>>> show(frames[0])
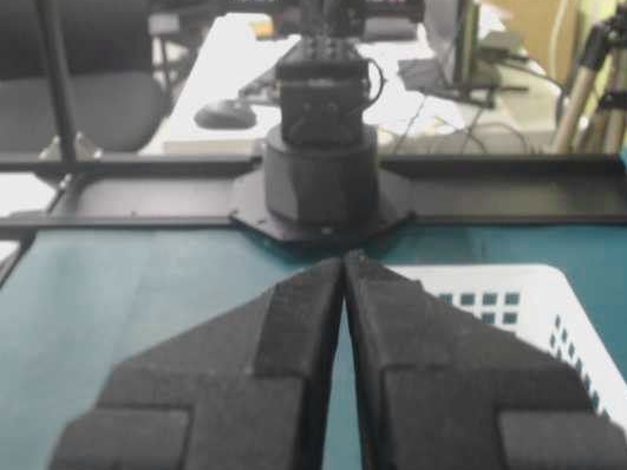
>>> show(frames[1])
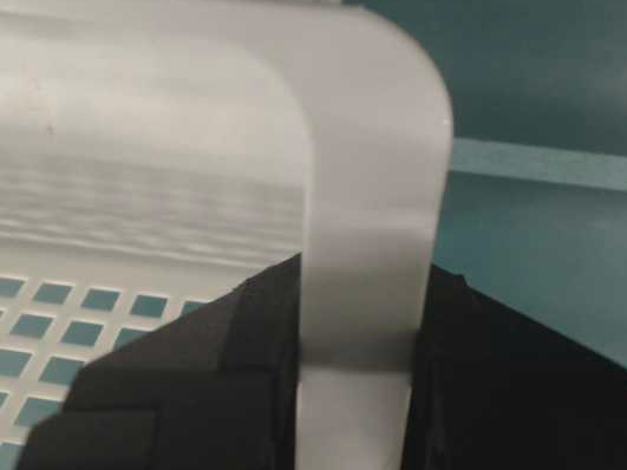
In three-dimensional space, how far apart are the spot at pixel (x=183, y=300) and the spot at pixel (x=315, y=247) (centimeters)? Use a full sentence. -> The estimated distance from the spot at pixel (x=315, y=247) to the spot at pixel (x=183, y=300) is 15 cm.
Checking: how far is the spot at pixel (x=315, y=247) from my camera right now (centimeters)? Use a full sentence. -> Looking through the camera, the spot at pixel (x=315, y=247) is about 11 cm away.
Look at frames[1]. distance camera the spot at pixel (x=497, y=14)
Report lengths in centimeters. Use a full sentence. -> Measured from the camera, the spot at pixel (x=497, y=14) is 22 cm away.
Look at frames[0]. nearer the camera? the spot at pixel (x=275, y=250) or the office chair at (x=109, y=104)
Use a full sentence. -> When the spot at pixel (x=275, y=250) and the office chair at (x=109, y=104) are compared by distance to the camera, the closer is the spot at pixel (x=275, y=250).
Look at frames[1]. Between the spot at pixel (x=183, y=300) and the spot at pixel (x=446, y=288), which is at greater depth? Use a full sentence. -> Of the spot at pixel (x=183, y=300) and the spot at pixel (x=446, y=288), the more distant from the viewpoint is the spot at pixel (x=183, y=300).
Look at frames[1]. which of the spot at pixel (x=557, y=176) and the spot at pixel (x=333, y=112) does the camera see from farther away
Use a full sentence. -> Of the spot at pixel (x=557, y=176) and the spot at pixel (x=333, y=112), the one farther from the camera is the spot at pixel (x=557, y=176).
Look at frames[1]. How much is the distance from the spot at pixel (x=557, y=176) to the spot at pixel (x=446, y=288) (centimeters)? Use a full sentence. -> Measured point to point, the spot at pixel (x=557, y=176) and the spot at pixel (x=446, y=288) are 13 cm apart.
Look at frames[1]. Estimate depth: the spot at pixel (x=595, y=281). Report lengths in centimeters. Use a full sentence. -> Measured from the camera, the spot at pixel (x=595, y=281) is 27 cm away.
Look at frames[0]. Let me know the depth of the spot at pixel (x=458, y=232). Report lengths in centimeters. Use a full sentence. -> Judging by eye, the spot at pixel (x=458, y=232) is 81 cm from the camera.
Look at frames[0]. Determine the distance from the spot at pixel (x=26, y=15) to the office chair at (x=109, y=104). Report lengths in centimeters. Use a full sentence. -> A string stretched from the spot at pixel (x=26, y=15) to the office chair at (x=109, y=104) would measure 34 cm.
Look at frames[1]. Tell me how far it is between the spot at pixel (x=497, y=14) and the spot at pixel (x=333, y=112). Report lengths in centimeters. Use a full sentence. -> The direct distance between the spot at pixel (x=497, y=14) and the spot at pixel (x=333, y=112) works out to 14 cm.
